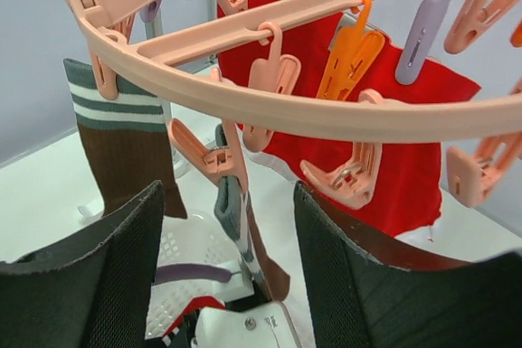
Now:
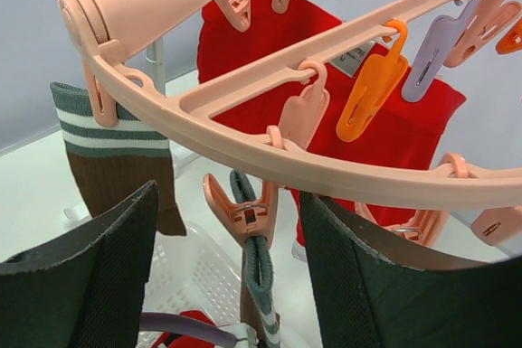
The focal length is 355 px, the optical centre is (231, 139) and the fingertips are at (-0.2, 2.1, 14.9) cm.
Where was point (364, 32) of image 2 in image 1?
[328, 2]
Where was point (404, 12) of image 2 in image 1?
out of view
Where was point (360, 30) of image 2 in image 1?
[325, 0]
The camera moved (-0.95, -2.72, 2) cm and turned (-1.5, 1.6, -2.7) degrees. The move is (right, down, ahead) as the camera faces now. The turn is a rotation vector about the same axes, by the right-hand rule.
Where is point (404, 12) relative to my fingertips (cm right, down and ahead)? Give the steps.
Match in image 1: out of view, so can't triangulate
Depth ~ 17.8 cm
Right of the camera ~ 8.8 cm
Down from the camera ~ -6.5 cm
From the fingertips = (right, down, depth) - fingertips = (8.8, -6.5, 17.8) - (-0.2, 2.1, 14.9) = (9.0, -8.6, 2.9) cm
Between the fingers? no
